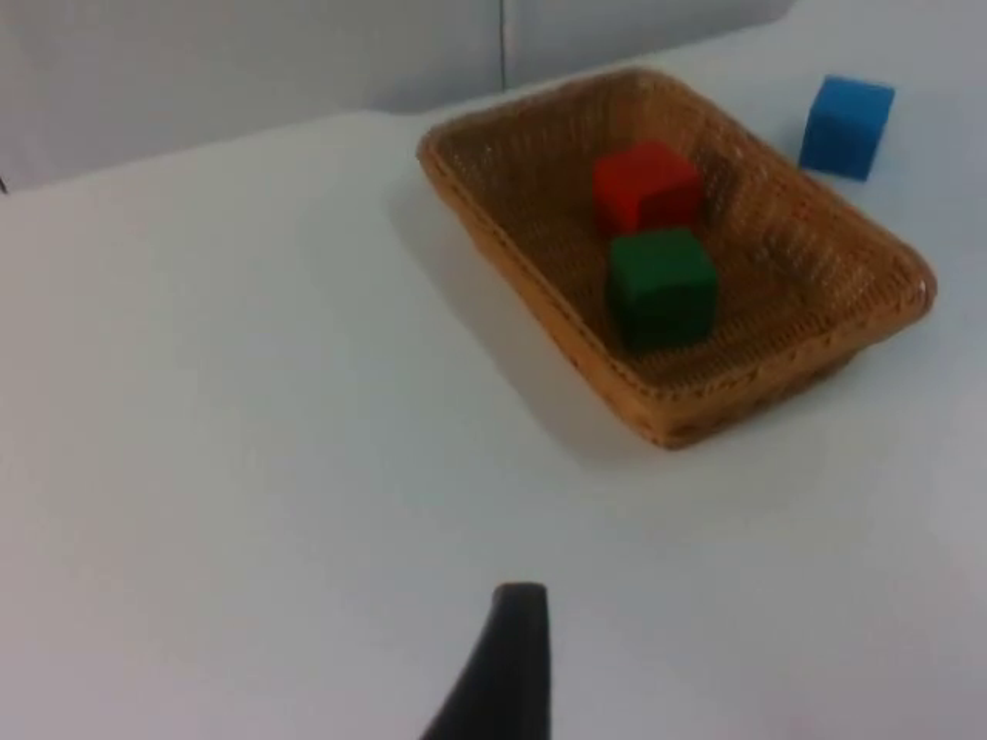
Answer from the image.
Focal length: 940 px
**I'd like the distance from the camera to the red cube at (645, 185). Give it in metres.**
~0.575 m

**width of the blue cube at (852, 108) in metres?**
~0.047 m

**what is distance between the basket at (818, 284) and the red cube at (645, 185)
Give it in metres.**
~0.118 m

**Would a ruler show the green cube at (663, 285) as wider than 0.03 m? Answer yes or no.**
yes

**Say which is more distant from the camera: the green cube at (663, 285) or the blue cube at (852, 108).**
the blue cube

